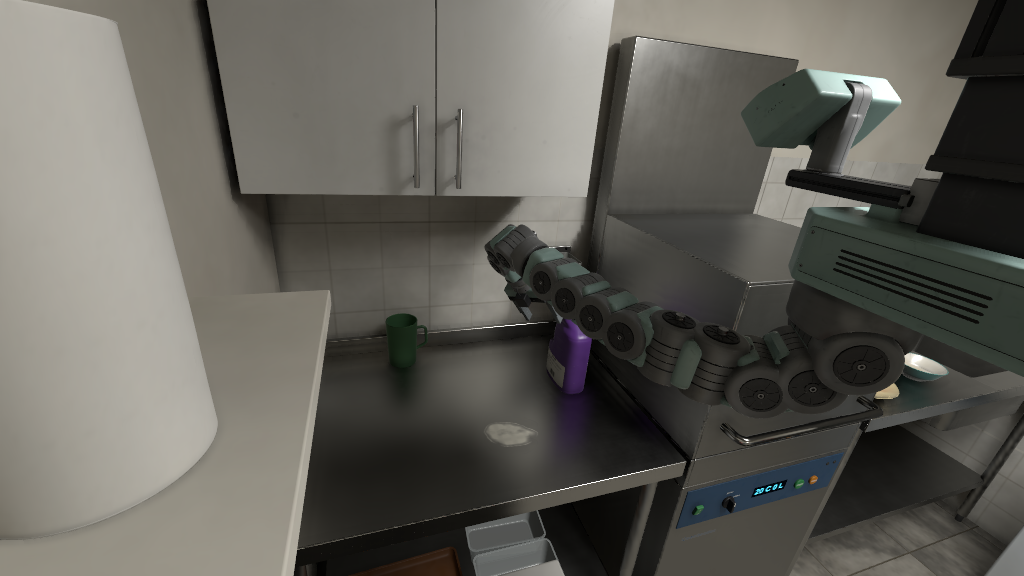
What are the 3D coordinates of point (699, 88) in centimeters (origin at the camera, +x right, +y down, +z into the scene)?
(59.4, -63.2, 134.5)

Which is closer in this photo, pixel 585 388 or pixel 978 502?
pixel 585 388

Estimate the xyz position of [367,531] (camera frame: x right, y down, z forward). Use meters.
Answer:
(-0.291, 0.491, 0.856)

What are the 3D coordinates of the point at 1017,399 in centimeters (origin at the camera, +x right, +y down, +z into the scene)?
(211.2, 46.6, 177.5)

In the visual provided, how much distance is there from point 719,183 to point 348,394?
1424 mm

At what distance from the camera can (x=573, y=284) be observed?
78.2 centimetres

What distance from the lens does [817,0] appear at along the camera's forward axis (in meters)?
1.465

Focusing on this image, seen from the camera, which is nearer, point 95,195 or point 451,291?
point 95,195

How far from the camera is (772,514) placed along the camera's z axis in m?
1.357

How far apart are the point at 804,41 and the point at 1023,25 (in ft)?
4.694

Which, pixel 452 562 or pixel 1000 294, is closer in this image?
pixel 1000 294

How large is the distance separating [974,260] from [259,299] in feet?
2.315

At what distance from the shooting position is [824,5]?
4.858ft

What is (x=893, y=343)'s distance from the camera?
0.533 m

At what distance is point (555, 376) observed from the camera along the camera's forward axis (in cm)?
133.8

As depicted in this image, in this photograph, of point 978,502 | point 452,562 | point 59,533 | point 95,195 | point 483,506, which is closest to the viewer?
point 95,195

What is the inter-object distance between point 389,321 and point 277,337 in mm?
1018

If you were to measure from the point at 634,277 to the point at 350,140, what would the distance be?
862mm

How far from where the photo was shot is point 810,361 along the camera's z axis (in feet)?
1.919

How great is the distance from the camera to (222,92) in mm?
867

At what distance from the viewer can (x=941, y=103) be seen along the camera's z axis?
1840mm

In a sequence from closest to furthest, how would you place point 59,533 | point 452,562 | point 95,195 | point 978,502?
point 95,195, point 59,533, point 452,562, point 978,502

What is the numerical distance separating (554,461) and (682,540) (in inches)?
20.92
